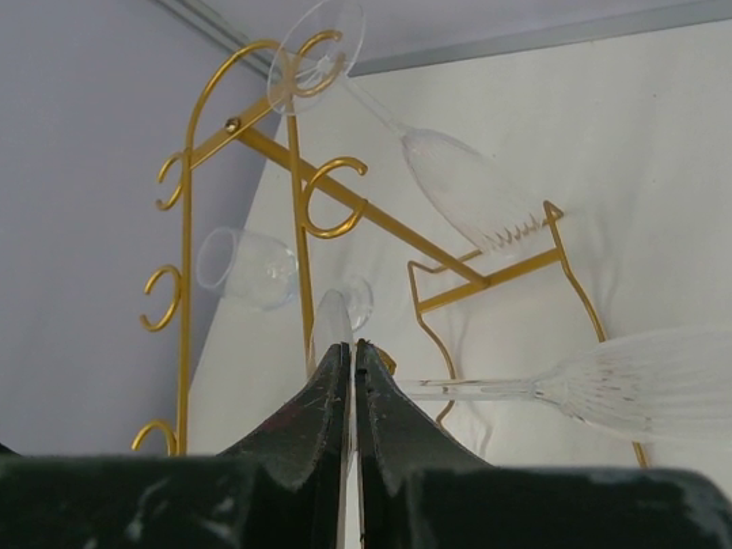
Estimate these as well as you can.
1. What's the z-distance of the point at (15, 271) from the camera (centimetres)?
The point at (15, 271) sits about 68.0 cm away.
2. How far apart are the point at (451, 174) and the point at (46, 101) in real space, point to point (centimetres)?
About 59.9 cm.
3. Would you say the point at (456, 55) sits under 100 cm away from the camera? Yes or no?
yes
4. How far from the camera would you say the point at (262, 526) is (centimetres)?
Roughly 3.3 cm from the viewpoint.
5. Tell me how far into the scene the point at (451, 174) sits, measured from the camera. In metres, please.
Its depth is about 0.324 m.
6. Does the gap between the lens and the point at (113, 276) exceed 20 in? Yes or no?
yes
